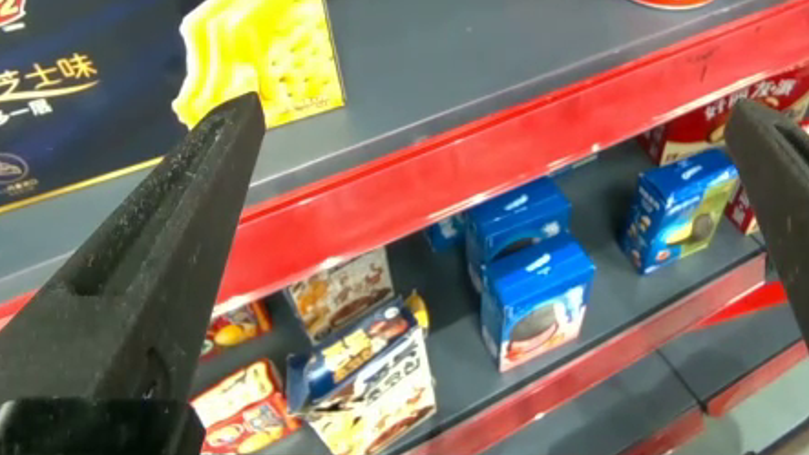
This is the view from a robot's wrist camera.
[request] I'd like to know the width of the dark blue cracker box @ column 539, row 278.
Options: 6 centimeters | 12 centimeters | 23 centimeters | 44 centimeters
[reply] 12 centimeters
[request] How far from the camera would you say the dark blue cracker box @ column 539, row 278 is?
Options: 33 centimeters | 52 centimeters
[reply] 52 centimeters
